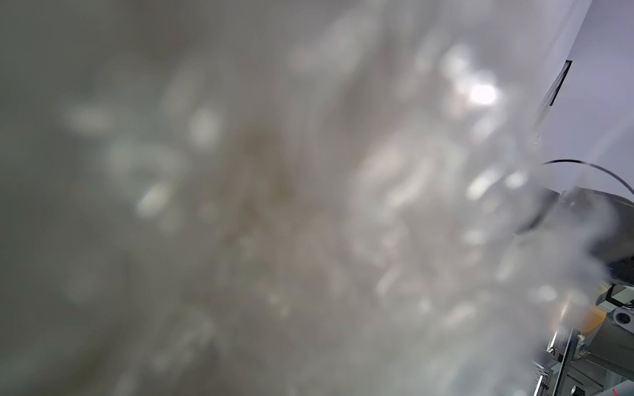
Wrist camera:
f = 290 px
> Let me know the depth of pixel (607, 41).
About 42.6 cm
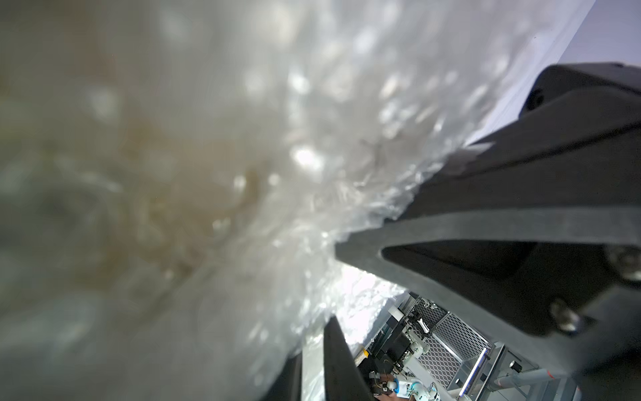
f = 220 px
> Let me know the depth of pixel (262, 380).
About 7.2 cm
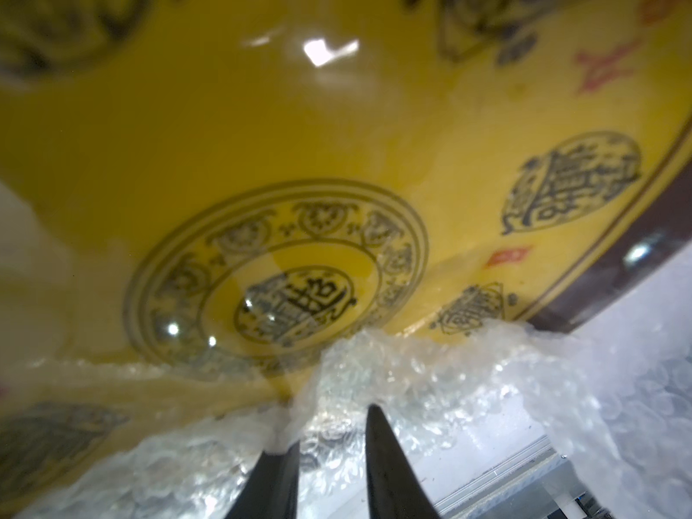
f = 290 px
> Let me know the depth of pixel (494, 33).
About 4.5 cm
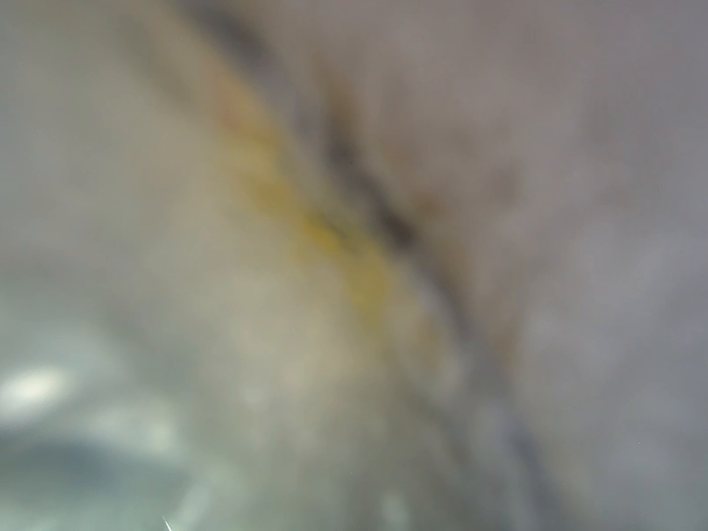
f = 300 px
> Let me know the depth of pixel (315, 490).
About 7.8 cm
